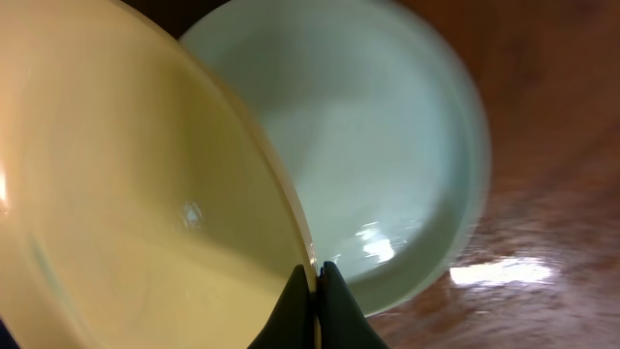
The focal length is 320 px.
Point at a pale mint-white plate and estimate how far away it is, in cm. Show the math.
Pixel: (345, 74)
Endpoints: (287, 169), (459, 62)
Apparent size = √((459 − 287)² + (169 − 62)²) = 203 px
Actual size ≈ 11.1 cm
Distance = focal length × actual size / apparent size = 320 × 11.1 / 203 = 17.5 cm
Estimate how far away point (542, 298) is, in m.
0.18
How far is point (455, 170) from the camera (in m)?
0.17
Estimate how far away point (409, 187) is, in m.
0.18
